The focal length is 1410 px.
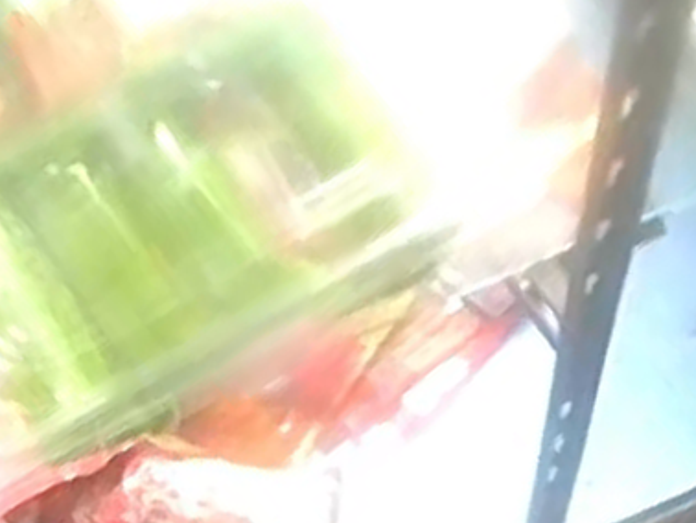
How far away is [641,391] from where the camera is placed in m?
0.930

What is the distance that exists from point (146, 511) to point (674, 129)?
0.402m

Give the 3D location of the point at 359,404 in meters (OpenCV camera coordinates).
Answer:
(0.008, 0.091, 0.917)

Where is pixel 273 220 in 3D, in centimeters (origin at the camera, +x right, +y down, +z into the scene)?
(-3.1, -1.8, 59.3)

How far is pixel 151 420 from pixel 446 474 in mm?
370

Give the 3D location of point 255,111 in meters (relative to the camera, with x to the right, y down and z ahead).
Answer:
(-0.042, -0.067, 0.625)

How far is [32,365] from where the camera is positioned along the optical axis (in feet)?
1.813

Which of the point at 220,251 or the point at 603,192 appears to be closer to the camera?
the point at 603,192

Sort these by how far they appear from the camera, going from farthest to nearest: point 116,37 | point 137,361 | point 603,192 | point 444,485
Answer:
point 444,485
point 116,37
point 137,361
point 603,192

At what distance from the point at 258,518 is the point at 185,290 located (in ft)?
1.090

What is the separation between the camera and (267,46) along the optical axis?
645 mm

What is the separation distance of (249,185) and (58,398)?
4.81 inches

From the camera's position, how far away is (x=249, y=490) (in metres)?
0.888

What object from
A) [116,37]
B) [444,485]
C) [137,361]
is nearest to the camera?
[137,361]

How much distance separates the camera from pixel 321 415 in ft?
2.997

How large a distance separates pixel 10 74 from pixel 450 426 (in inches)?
16.11

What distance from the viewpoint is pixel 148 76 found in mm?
602

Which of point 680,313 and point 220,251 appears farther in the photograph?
point 680,313

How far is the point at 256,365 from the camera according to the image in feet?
1.889

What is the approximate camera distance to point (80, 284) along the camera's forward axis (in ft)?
1.926

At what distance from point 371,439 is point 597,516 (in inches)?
5.87

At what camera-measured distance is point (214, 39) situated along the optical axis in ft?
2.076

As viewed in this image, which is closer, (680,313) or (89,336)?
(89,336)
